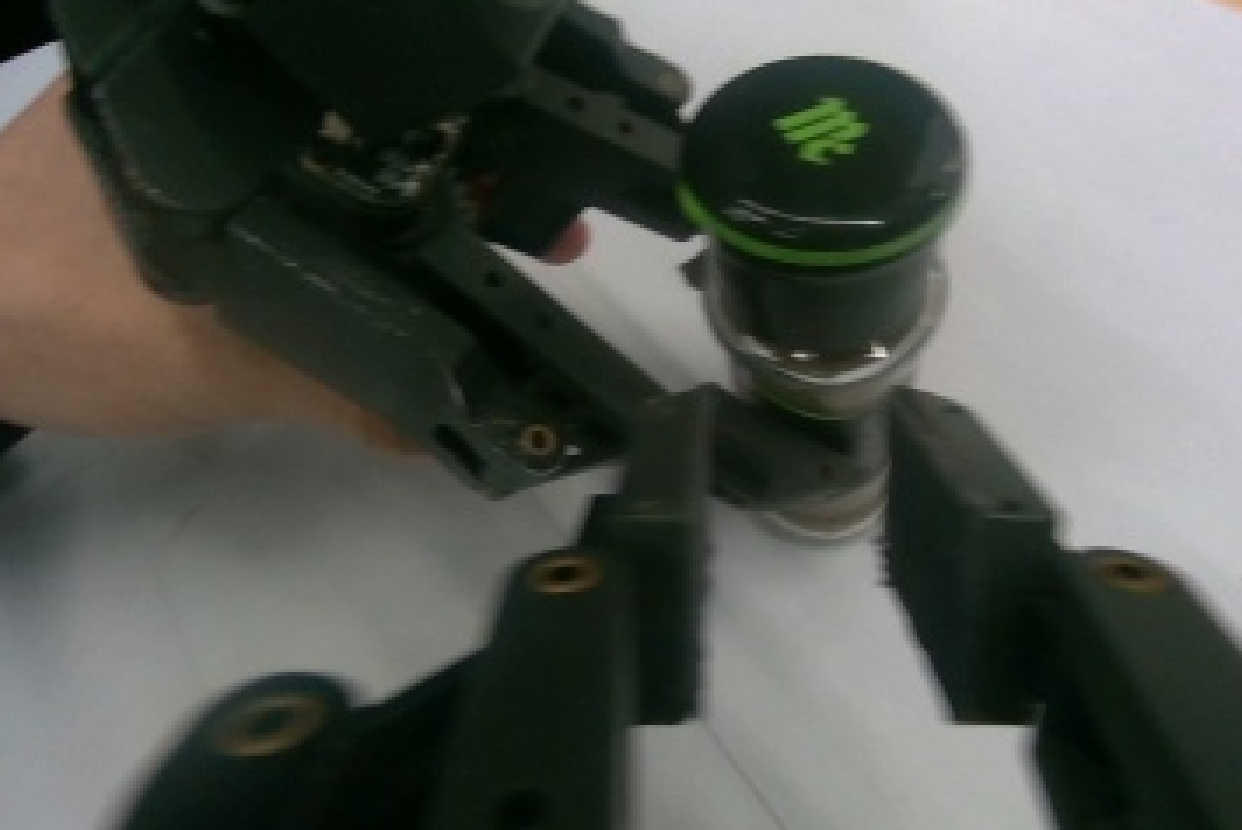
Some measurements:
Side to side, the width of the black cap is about 4 centimetres.
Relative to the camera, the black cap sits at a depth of 10 centimetres.
